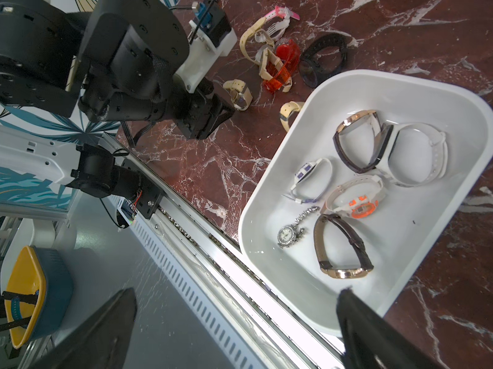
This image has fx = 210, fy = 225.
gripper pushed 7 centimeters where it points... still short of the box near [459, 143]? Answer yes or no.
yes
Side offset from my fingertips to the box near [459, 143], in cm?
Close to 22.2 centimeters to the right.
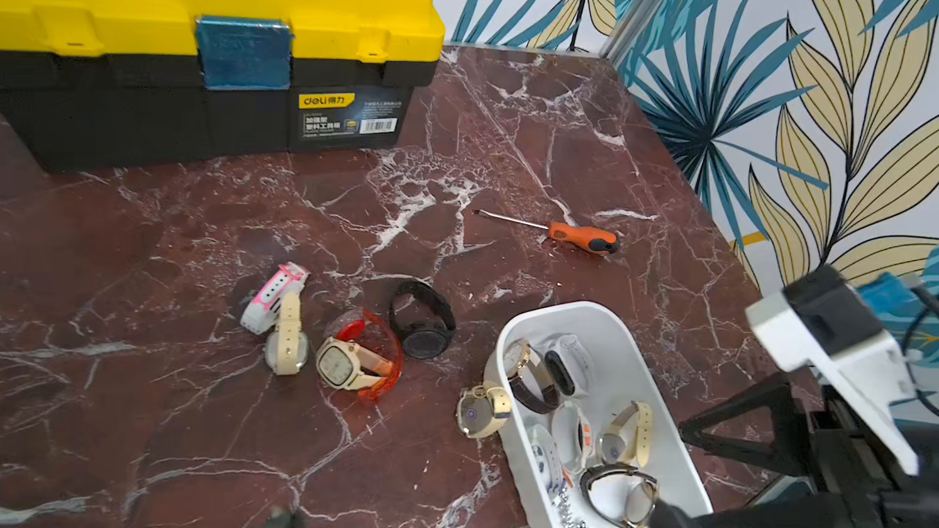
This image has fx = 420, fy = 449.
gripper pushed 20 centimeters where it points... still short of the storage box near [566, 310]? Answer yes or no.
yes
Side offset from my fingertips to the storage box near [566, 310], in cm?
Close to 9.3 centimeters to the right.
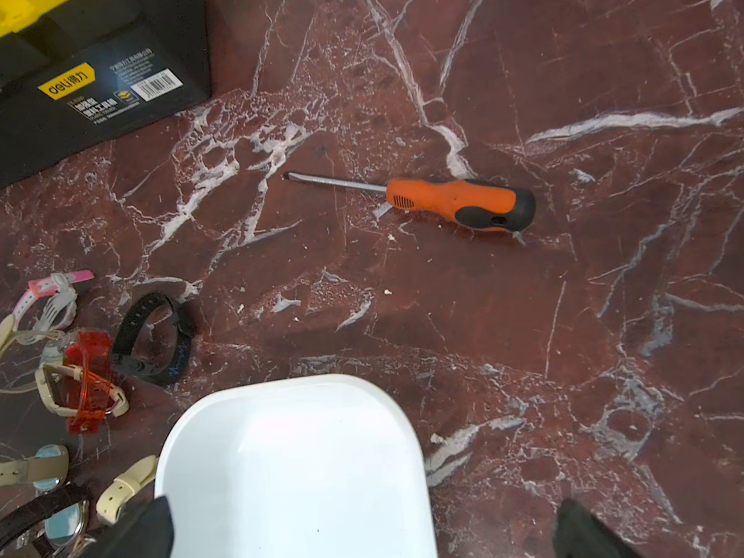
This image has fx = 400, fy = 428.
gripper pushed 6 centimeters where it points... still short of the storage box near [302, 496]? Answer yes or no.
yes
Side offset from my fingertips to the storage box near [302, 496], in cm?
Close to 3.7 centimeters to the left.
